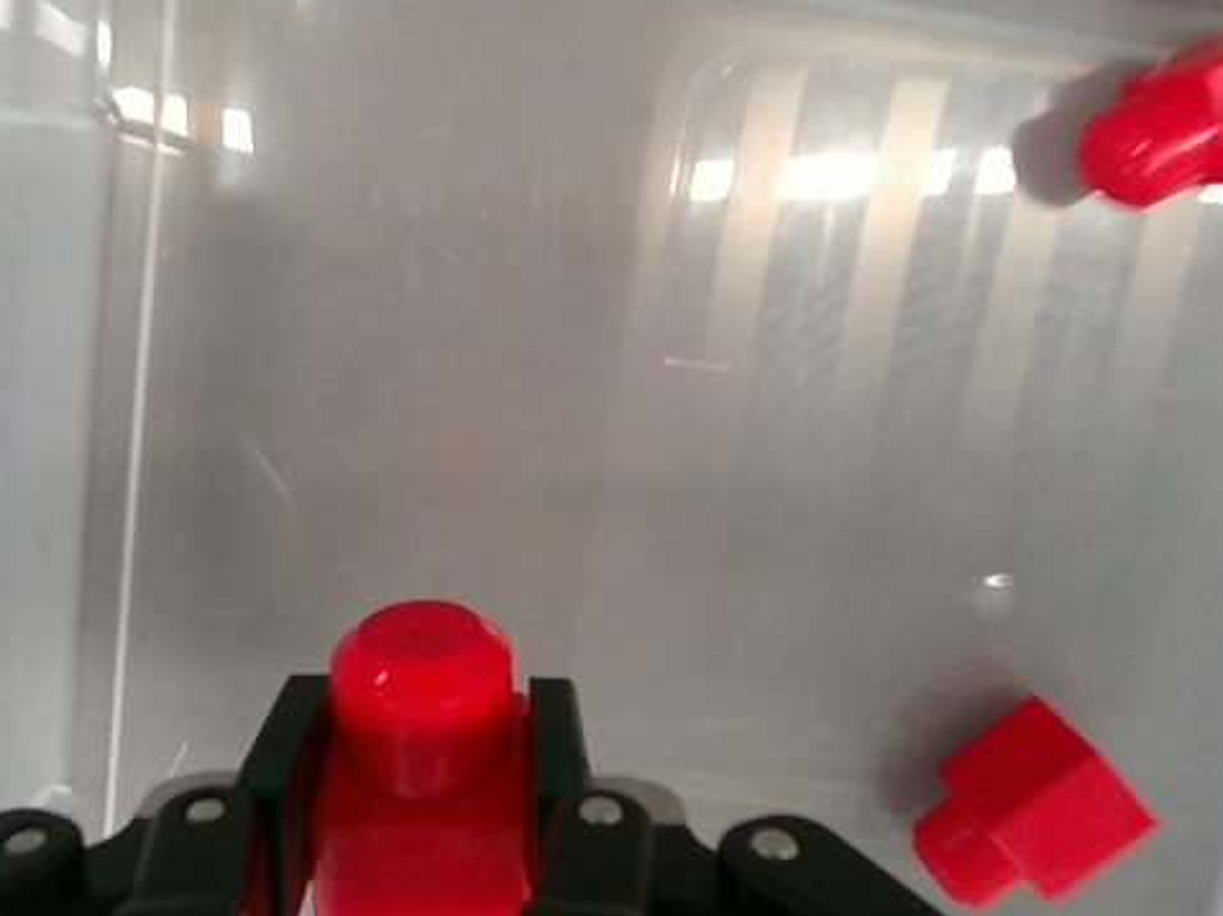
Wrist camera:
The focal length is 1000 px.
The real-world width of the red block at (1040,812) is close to 6cm.
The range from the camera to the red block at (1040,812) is 27cm.
